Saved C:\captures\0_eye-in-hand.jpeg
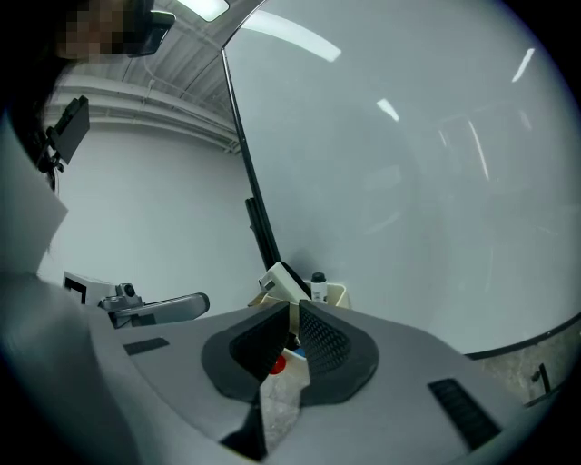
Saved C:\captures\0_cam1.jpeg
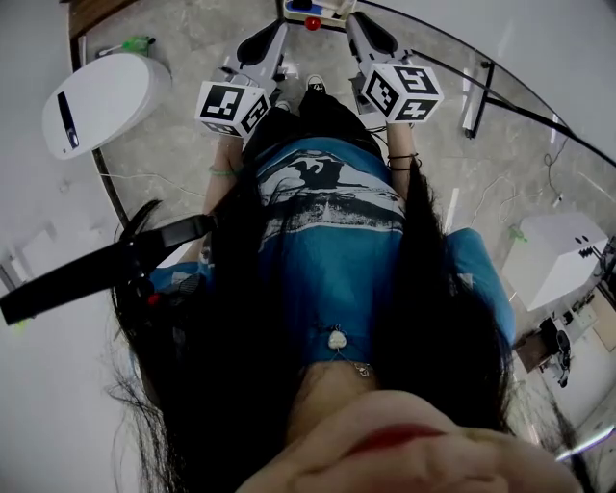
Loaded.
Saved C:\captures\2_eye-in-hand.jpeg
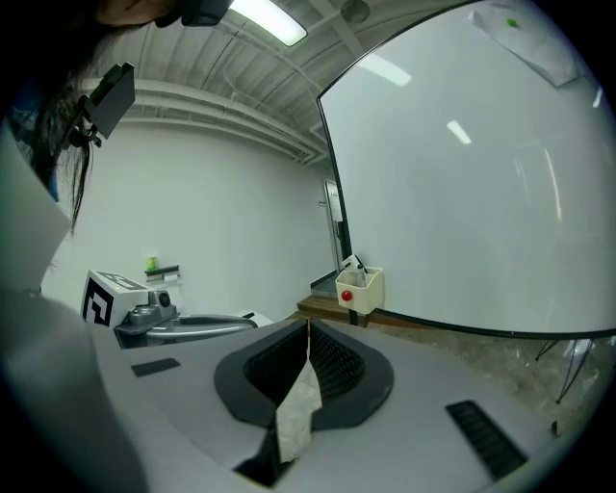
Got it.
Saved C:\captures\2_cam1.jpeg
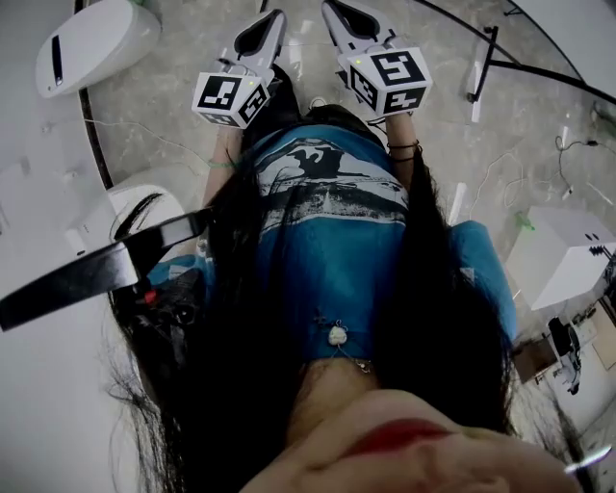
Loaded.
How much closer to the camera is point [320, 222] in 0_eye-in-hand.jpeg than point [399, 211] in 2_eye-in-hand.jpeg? 0.151 m.
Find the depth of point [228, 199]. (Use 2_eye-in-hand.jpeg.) Around 1.479 m.
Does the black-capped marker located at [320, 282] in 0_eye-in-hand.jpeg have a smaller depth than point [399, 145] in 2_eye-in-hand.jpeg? Yes.
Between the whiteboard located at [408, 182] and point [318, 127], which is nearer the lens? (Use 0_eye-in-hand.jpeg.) The whiteboard located at [408, 182].
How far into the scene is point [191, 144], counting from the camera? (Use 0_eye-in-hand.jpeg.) Around 1.388 m.
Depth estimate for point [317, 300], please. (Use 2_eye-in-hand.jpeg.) Around 2.144 m.
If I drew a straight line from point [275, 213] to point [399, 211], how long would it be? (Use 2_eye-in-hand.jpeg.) Around 1.819 m.
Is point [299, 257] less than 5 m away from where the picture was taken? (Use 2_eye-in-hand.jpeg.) Yes.
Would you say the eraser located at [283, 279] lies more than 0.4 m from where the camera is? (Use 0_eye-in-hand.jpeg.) No.
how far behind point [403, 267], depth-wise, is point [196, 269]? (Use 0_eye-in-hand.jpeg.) Around 1.108 m.
